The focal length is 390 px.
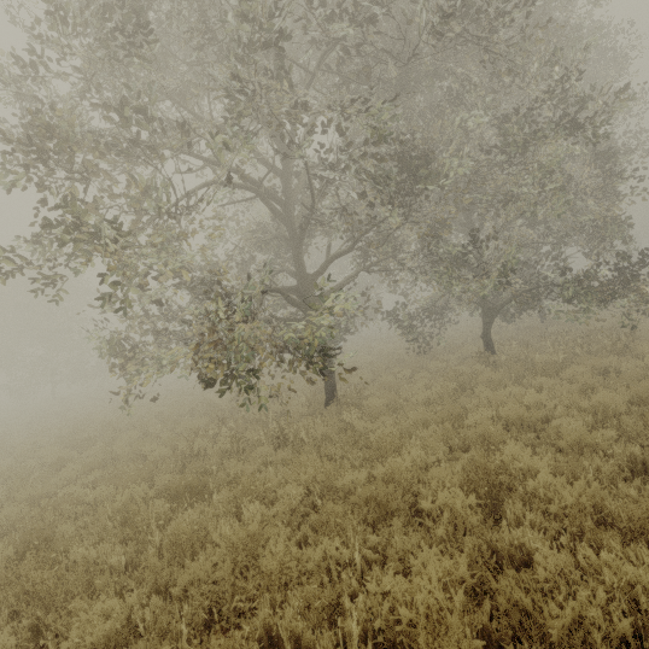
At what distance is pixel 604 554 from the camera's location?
10.2 feet

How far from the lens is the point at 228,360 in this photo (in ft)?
21.9

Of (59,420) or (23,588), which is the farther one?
(59,420)

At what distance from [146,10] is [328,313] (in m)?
6.88

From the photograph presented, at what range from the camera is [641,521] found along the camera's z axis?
3831 mm

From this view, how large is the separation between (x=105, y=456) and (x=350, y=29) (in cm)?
1176

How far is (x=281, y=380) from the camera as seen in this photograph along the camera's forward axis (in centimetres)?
1879

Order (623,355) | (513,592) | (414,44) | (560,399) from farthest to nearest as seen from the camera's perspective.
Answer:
(623,355) > (414,44) > (560,399) > (513,592)

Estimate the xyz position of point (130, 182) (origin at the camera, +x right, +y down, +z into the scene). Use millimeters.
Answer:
(-3765, -2760, 7325)

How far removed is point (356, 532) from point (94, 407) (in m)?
24.5

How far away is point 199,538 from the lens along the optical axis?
18.0 ft

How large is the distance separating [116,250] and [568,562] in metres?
7.33

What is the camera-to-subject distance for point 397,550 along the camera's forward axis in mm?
4228

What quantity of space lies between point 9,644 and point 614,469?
6.94 m

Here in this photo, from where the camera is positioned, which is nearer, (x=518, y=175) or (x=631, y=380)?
(x=631, y=380)

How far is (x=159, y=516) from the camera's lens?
609cm

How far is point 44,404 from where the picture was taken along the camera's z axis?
3233 cm

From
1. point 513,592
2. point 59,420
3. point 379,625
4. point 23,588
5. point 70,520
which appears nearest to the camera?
point 513,592

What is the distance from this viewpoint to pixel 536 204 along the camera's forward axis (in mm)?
9471

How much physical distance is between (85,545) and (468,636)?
16.8ft

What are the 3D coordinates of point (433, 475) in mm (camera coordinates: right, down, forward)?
(1422, 1969, 5159)

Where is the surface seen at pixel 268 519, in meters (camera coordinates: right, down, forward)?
(-0.76, 2.62, 5.31)
